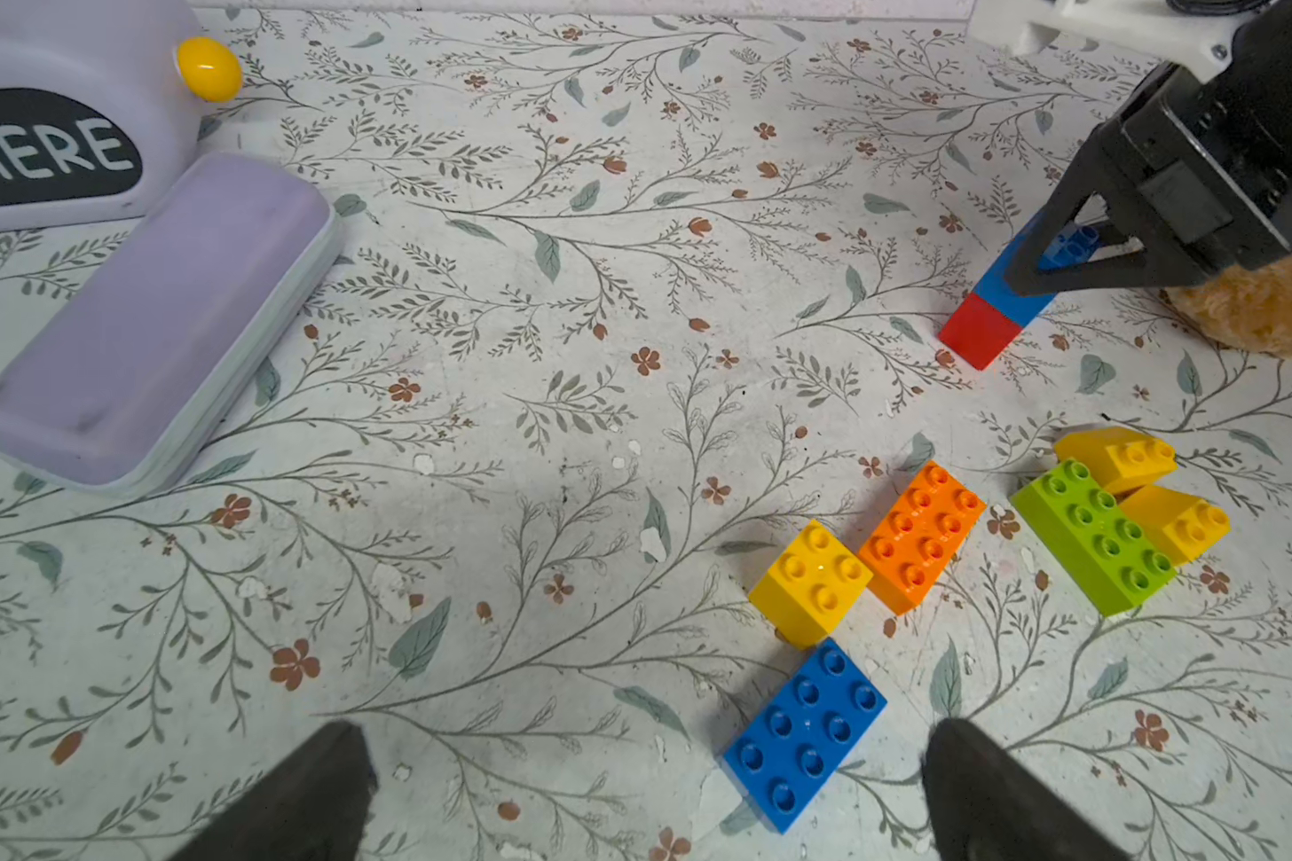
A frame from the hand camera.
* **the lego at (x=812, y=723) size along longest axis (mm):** 63
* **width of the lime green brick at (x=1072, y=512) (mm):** 35
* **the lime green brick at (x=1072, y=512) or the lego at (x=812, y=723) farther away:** lime green brick
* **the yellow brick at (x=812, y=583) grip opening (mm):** 43
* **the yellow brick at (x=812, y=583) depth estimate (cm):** 23.6
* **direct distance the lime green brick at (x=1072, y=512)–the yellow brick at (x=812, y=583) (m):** 0.139
